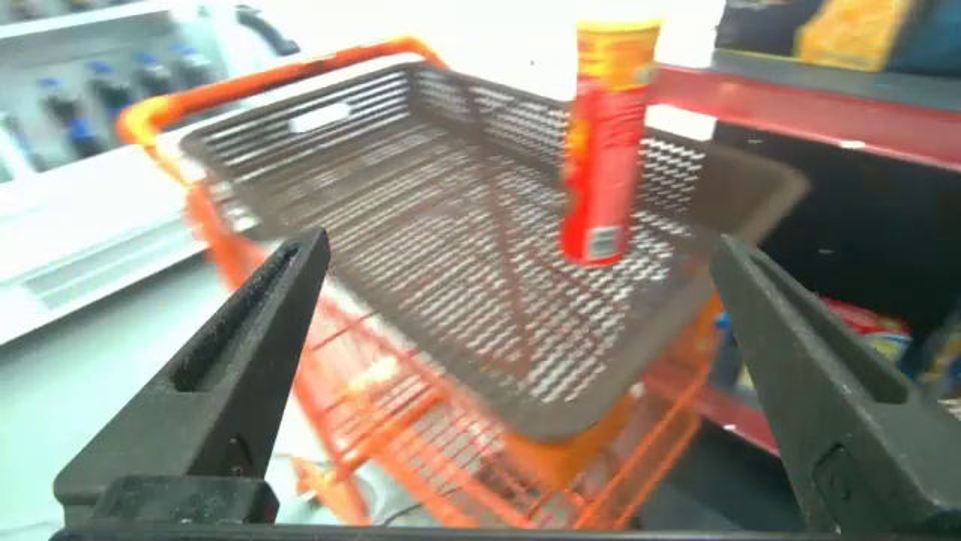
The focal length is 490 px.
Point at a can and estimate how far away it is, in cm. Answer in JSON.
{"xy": [616, 44], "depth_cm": 32.3}
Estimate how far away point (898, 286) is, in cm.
65.5
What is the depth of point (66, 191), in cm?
128.1
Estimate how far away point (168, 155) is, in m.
0.485
